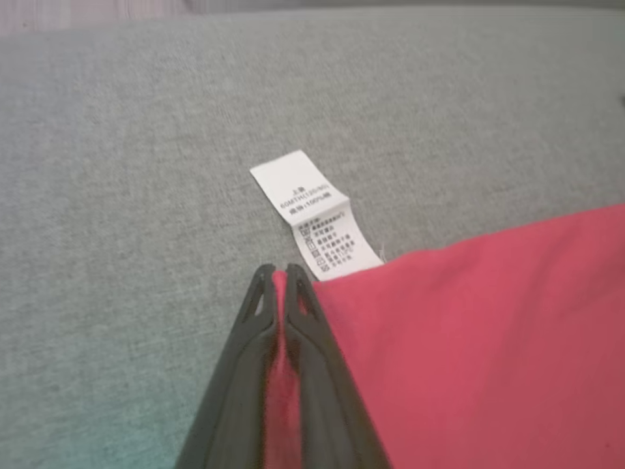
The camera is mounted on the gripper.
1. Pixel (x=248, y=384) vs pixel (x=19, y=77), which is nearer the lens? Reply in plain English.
I'd say pixel (x=248, y=384).
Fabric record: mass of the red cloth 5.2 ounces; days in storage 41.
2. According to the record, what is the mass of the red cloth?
The recorded mass of the red cloth is 5.2 ounces.
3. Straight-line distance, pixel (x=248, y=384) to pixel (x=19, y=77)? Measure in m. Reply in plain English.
That's roughly 0.180 meters.
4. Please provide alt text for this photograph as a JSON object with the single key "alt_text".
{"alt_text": "Dark gripper fingers at a piece of red fabric with a white printed tag, on a grey surface."}
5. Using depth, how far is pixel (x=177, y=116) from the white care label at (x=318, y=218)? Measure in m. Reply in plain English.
0.079 meters or so.
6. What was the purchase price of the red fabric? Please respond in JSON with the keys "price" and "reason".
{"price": null, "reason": "The purchase price cannot be determined from the photograph."}
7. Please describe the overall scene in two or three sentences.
A piece of red fabric lies on a grey, textured surface, with a white printed tag extending from its edge. Two dark gripper fingers reach in from the bottom of the view, with some of the red fabric visible between them.
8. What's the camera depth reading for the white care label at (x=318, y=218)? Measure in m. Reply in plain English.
Somewhere near 0.131 meters.
